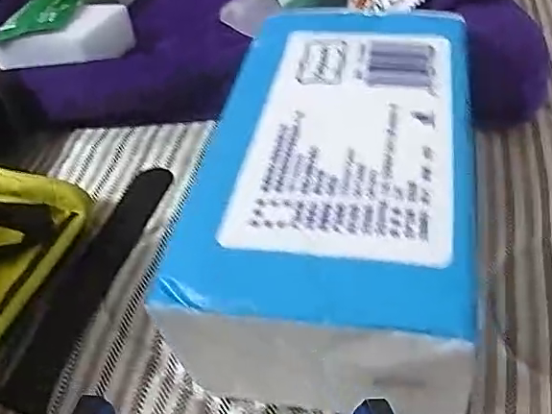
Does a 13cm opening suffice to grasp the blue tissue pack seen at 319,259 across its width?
Yes
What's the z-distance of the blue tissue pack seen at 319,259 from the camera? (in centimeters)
15.3cm
